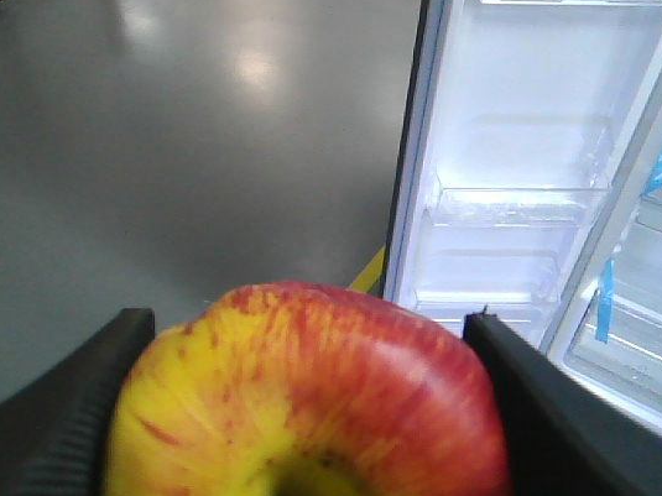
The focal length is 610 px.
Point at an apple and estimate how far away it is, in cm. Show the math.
Pixel: (306, 401)
Edge pixels: (118, 400), (494, 400)
Size in pixels = 494 − 118 = 376 px
Physical size ≈ 5.7 cm
Depth = focal length × physical size / size in pixels = 610 × 5.7 / 376 = 9.2 cm
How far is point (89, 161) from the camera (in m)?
2.21
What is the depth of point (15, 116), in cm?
242.3
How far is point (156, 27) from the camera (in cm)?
304.8
